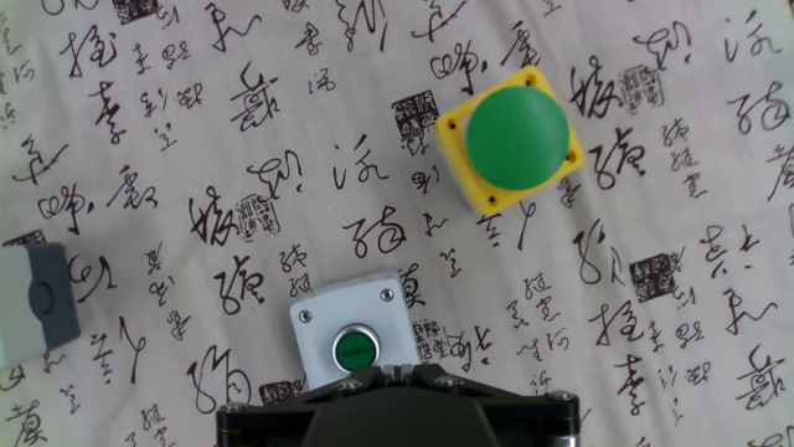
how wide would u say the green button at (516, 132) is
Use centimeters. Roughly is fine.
6
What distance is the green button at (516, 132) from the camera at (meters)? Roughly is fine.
0.32
